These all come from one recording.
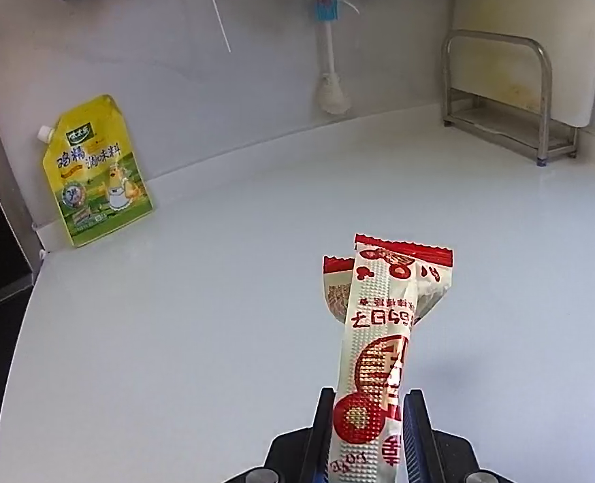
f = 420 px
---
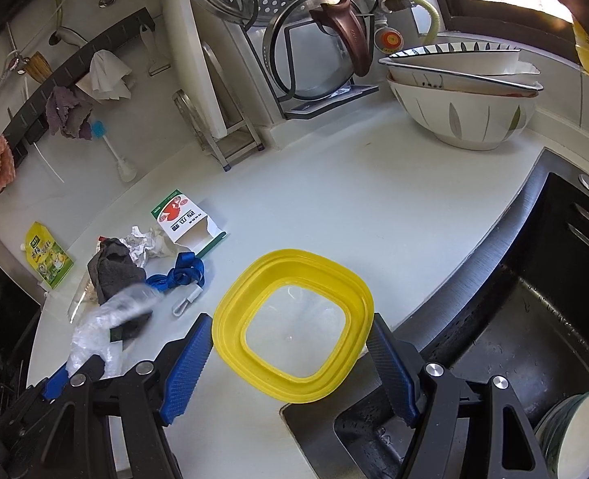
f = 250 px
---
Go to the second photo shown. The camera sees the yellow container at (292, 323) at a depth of 173 mm.
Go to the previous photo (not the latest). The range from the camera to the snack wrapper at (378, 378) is 93 mm.
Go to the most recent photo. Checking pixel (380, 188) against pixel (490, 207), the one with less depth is pixel (490, 207).
